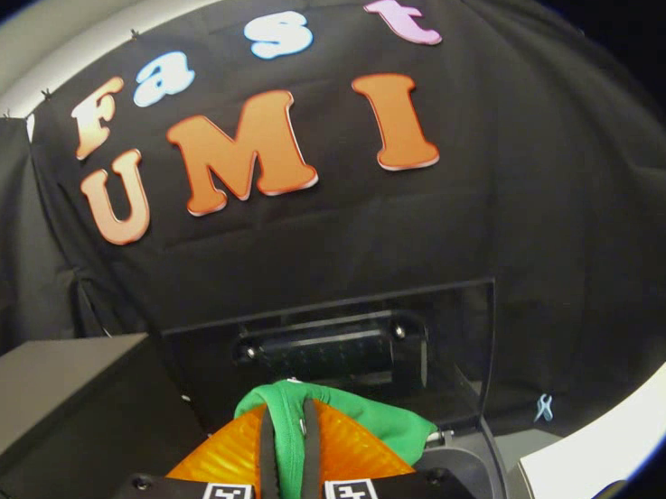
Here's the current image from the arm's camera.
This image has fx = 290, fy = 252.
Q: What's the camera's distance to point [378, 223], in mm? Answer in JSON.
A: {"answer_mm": 764}
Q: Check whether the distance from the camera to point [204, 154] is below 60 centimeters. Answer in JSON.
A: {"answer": false}
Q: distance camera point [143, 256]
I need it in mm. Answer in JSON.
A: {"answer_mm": 811}
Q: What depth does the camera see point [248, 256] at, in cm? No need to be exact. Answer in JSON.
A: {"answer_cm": 80}
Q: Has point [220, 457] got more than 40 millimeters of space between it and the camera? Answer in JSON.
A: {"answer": true}
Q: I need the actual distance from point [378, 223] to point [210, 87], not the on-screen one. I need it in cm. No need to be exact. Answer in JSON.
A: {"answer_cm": 68}
